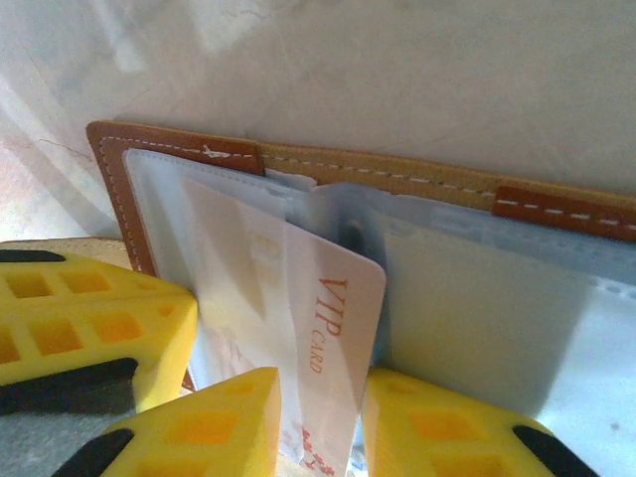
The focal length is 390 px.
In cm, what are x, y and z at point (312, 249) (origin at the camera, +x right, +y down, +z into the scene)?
(0.0, 0.2, 7.6)

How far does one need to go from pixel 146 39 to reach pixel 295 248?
0.06 m

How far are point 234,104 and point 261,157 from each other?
0.01 meters

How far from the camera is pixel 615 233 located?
55 mm

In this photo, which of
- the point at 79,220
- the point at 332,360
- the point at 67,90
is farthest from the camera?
the point at 79,220

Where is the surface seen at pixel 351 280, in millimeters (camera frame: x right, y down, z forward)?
(7, 8, 73)

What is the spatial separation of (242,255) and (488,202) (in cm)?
5.3

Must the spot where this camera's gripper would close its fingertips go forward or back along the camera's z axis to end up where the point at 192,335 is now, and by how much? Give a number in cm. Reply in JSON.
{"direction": "forward", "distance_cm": 1.8}

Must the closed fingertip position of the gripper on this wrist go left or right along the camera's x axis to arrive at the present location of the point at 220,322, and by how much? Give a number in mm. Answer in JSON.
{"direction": "left", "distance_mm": 28}

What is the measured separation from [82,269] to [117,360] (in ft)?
0.11

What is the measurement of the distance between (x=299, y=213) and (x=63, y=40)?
80 millimetres

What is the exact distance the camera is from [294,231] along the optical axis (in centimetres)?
7.7

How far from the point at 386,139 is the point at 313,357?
2.01 inches

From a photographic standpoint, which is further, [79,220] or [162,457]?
[79,220]

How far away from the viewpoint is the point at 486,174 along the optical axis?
0.06 meters

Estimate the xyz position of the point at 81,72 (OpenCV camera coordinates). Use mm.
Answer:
(-61, -44, 101)

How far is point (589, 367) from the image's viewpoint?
0.06 meters

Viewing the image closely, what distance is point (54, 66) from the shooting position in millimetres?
106

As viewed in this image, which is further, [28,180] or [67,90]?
[28,180]

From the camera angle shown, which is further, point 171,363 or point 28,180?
point 28,180

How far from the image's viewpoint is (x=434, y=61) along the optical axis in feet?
0.19

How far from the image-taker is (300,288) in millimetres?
82

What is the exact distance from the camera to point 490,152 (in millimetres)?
60

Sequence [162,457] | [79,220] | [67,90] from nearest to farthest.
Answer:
[162,457] < [67,90] < [79,220]

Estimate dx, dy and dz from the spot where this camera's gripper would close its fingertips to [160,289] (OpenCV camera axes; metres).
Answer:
(-0.044, -0.021, 0.015)

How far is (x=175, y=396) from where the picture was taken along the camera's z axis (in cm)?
9.9

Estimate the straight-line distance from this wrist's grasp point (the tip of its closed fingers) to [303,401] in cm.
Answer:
1.1
